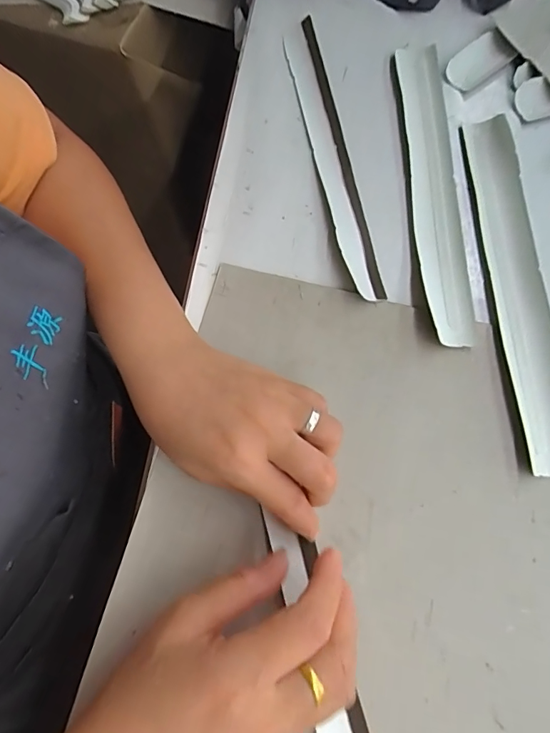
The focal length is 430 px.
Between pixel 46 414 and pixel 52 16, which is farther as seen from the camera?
pixel 52 16

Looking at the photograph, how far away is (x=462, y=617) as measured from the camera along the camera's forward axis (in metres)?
0.242

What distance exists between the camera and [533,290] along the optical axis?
0.290m

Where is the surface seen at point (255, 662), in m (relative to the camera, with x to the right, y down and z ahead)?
(-0.008, 0.116, 0.172)

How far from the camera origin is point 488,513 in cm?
25.7

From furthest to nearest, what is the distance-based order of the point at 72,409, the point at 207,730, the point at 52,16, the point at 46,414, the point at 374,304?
the point at 52,16, the point at 374,304, the point at 72,409, the point at 46,414, the point at 207,730

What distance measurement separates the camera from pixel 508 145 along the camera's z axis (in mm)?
315

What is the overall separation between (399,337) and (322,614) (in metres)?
0.169

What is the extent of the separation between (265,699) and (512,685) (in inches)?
5.76

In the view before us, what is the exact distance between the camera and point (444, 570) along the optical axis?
248 mm

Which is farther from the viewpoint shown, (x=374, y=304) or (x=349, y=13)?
(x=349, y=13)

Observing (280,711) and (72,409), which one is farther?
(72,409)

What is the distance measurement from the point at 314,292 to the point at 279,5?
289mm

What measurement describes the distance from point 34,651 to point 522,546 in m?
0.361

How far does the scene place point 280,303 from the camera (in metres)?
0.289

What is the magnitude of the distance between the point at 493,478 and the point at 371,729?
147 millimetres

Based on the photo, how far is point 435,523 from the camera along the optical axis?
0.254m

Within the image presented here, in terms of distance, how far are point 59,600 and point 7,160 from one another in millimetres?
313

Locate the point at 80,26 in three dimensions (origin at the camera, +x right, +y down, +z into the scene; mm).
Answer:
(-189, -330, 400)

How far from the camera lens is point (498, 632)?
0.240 meters

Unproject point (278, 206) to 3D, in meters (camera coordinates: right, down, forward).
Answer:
(0.002, -0.119, 0.315)

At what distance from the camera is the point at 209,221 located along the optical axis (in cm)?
30.6

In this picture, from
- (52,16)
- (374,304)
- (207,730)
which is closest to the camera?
(207,730)
